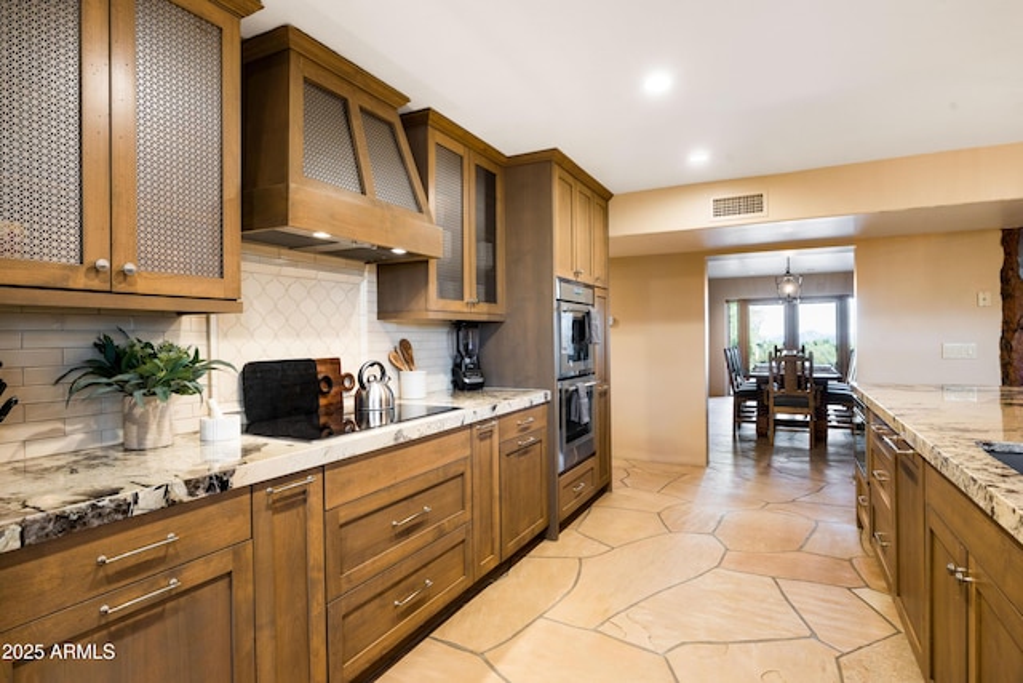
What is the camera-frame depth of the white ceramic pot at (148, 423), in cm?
160.6
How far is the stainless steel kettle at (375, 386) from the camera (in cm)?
245.3
